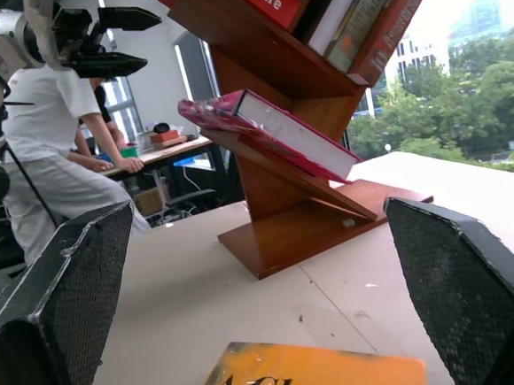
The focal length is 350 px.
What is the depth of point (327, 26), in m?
0.400
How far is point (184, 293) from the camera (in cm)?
44.2
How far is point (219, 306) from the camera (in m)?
0.394
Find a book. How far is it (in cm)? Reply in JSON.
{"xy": [243, 112], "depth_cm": 32.3}
